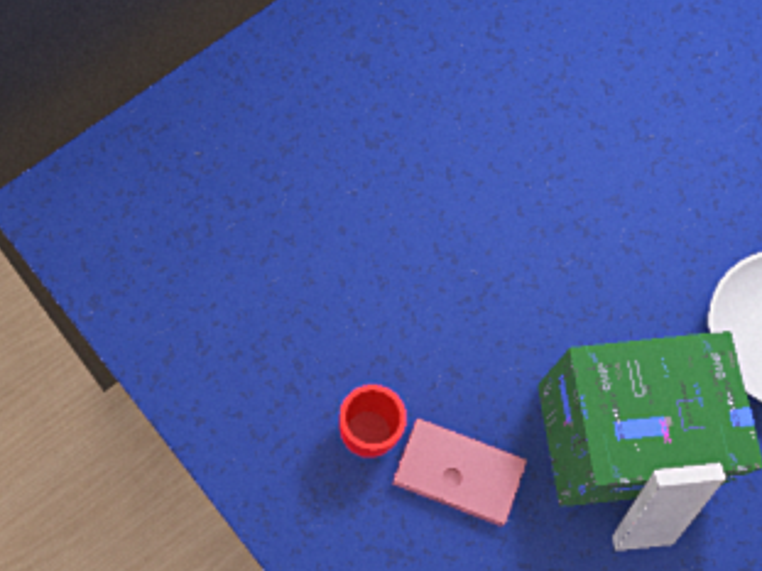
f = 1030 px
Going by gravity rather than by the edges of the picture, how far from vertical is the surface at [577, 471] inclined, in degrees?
0
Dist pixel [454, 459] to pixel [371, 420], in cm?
7.9
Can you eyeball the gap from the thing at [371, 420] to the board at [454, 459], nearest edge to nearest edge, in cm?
1.1
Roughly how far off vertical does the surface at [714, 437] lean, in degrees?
90
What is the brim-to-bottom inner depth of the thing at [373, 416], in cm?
5.8
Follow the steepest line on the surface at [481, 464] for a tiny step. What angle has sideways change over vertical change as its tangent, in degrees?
90
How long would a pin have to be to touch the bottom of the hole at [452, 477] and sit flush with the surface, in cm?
0.8
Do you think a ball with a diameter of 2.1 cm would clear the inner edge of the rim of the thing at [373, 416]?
Yes.
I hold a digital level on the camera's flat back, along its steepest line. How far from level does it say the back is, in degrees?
21
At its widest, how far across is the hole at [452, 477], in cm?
1.7
